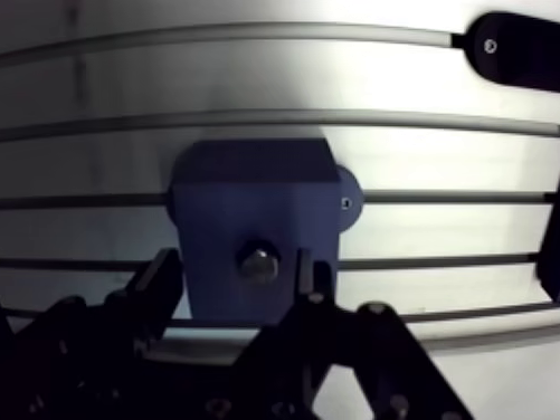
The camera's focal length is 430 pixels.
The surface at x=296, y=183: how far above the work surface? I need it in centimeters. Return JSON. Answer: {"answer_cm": 7.0}
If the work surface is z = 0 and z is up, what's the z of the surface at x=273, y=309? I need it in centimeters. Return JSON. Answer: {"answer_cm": 7.3}
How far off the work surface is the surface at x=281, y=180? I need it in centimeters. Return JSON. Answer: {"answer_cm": 6.7}
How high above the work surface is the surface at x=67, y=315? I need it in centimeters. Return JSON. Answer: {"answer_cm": 14.6}
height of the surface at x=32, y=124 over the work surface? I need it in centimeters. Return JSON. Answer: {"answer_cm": 0.0}
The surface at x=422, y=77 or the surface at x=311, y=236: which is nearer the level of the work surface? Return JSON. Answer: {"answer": "surface at x=422, y=77"}
